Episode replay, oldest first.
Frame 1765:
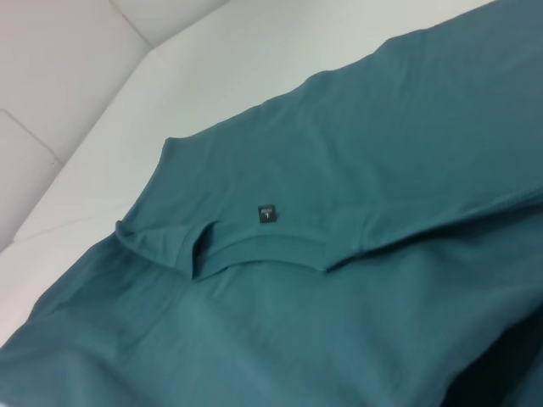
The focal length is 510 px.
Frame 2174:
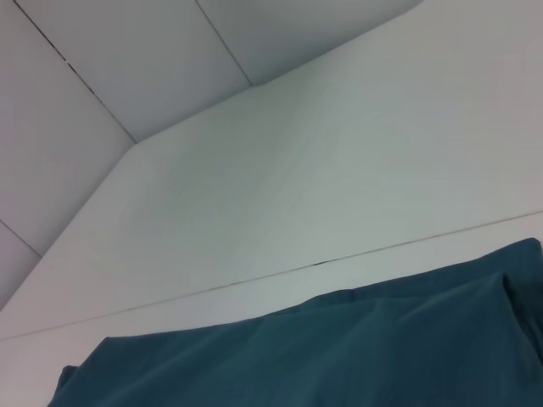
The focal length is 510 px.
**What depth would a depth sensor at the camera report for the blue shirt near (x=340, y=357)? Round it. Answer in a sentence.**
As far as I can tell, the blue shirt near (x=340, y=357) is 15 in from the camera.

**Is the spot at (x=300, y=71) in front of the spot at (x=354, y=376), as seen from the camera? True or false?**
false

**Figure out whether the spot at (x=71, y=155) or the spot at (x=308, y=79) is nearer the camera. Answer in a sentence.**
When the spot at (x=308, y=79) and the spot at (x=71, y=155) are compared by distance to the camera, the closer is the spot at (x=308, y=79).

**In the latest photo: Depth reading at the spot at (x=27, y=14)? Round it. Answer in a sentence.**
From where the picture was taken, the spot at (x=27, y=14) is about 43 in away.

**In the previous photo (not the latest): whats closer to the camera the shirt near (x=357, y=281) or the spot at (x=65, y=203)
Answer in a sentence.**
Depth-wise, of the shirt near (x=357, y=281) and the spot at (x=65, y=203), the nearer is the shirt near (x=357, y=281).

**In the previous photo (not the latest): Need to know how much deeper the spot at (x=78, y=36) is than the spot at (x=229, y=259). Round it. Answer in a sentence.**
The spot at (x=78, y=36) sits deeper in the scene than the spot at (x=229, y=259), by 27 in.

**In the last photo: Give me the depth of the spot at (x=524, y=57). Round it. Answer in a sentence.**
Along the camera's viewing axis, the spot at (x=524, y=57) is 22 in out.

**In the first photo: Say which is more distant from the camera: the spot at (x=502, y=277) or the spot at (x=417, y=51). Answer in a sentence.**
In terms of distance to the camera, between the spot at (x=502, y=277) and the spot at (x=417, y=51) the larger belongs to the spot at (x=417, y=51).

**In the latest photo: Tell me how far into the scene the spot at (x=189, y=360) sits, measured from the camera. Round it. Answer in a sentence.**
The picture puts the spot at (x=189, y=360) at a depth of 20 in.

